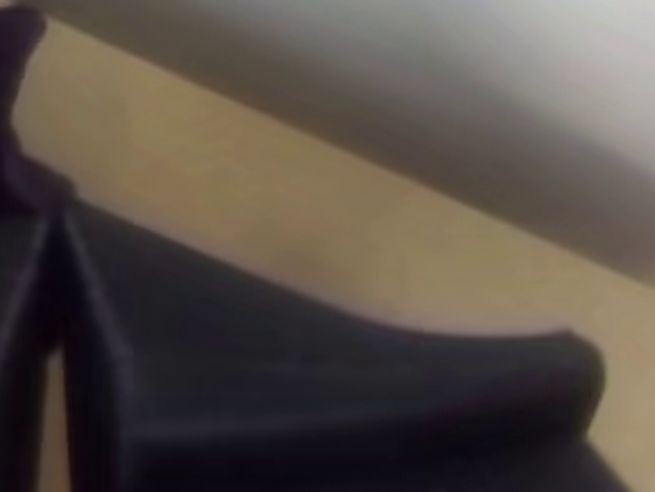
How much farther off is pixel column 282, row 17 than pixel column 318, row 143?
Around 11.4 centimeters
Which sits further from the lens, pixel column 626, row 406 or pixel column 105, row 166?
Pixel column 626, row 406
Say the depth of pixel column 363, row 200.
Around 23.7 centimeters
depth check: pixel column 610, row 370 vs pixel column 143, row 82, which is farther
Pixel column 610, row 370
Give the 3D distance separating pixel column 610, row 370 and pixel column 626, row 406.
Around 1.6 centimeters
